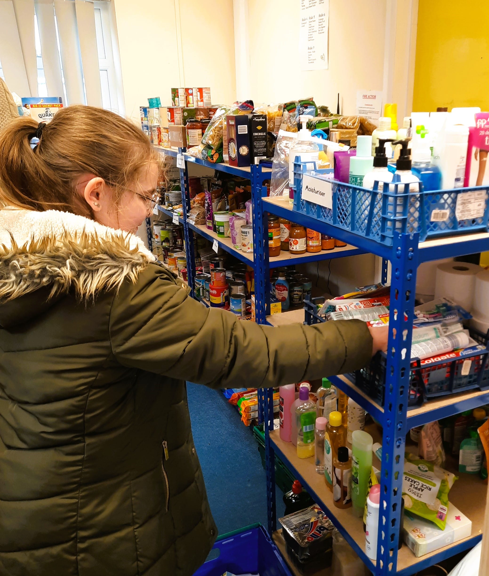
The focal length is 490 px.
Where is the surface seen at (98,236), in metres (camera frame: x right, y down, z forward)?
(-0.27, -0.10, 0.92)

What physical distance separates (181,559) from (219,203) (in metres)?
2.12

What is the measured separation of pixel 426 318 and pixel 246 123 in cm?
141

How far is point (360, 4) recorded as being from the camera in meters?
2.46

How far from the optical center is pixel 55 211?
36.1 inches

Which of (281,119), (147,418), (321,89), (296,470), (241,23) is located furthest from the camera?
(241,23)

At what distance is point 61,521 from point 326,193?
2.99ft

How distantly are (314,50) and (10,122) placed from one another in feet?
7.75

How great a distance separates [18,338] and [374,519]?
0.88 meters

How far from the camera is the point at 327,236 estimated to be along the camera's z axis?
2424 mm

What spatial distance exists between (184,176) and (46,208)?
2334mm

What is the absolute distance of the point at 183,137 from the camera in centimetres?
316

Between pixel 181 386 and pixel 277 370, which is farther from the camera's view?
pixel 181 386

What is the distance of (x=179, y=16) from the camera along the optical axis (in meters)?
4.14

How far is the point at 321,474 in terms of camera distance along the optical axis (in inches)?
58.8

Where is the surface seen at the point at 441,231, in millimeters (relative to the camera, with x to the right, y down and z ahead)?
(381, -108, 942)

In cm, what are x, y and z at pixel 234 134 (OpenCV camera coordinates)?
(-5, -71, 225)

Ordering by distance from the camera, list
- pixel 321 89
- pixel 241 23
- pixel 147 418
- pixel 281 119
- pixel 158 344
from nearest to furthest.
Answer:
pixel 158 344, pixel 147 418, pixel 281 119, pixel 321 89, pixel 241 23

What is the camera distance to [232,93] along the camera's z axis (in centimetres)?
448

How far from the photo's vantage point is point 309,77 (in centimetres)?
307

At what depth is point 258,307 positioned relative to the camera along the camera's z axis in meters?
1.89

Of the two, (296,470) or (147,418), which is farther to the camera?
(296,470)

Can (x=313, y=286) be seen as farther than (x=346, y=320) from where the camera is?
Yes
